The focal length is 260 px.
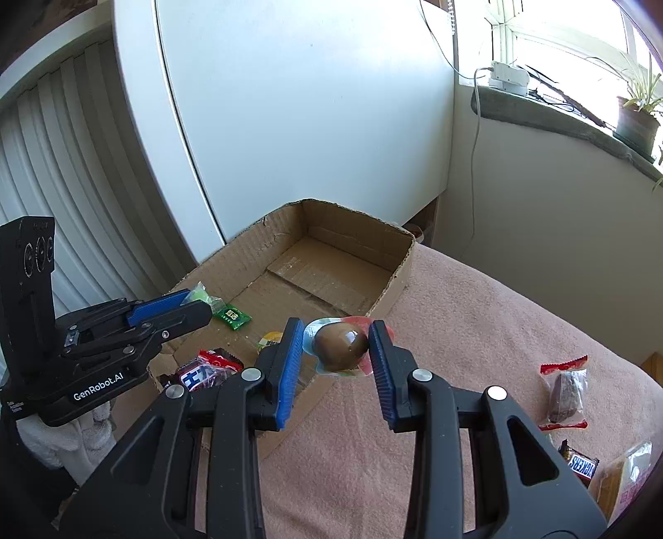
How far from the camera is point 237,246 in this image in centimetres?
27.4

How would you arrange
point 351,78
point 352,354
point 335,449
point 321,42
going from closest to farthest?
point 352,354 < point 335,449 < point 321,42 < point 351,78

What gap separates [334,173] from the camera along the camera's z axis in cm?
35.3

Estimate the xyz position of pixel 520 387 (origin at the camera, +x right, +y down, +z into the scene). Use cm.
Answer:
(17.2, 11.6, 16.8)

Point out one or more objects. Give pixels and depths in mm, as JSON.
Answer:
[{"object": "brown egg pack", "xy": [341, 346], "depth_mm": 112}]

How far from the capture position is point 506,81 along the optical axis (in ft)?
1.299

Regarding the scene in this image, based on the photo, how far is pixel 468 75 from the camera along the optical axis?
0.447m

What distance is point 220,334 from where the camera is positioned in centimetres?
24.6

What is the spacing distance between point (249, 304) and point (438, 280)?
0.218 metres

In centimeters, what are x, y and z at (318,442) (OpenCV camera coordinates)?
(-1.3, 14.5, 16.7)

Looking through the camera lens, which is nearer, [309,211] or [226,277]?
[226,277]

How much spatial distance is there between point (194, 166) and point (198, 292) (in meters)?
0.128

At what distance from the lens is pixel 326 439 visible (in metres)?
0.169

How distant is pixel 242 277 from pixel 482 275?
28.8 cm

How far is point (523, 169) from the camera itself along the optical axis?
452 mm

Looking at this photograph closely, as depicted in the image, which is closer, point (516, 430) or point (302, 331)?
point (516, 430)

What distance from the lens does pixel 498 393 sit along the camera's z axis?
62 millimetres

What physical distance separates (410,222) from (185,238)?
25.96 inches
